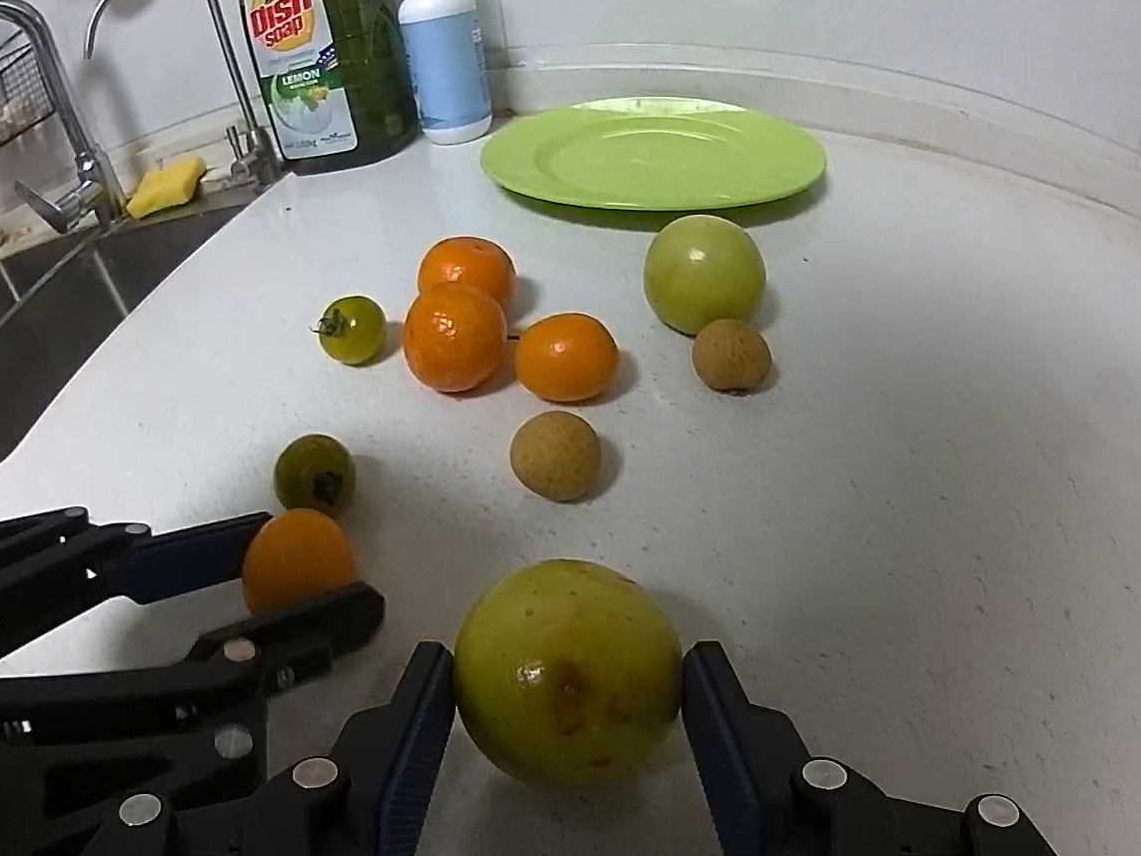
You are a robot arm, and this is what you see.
Sorting objects by depth in ascending order, with depth measured from the camera, which comes first, the large yellow-green fruit seen at (567, 657) or the small brown round fruit seen at (556, 454)? the large yellow-green fruit
Would the small brown round fruit seen at (556, 454) need a longer hook than the large yellow-green fruit seen at (567, 657) to pull it in to the camera? yes
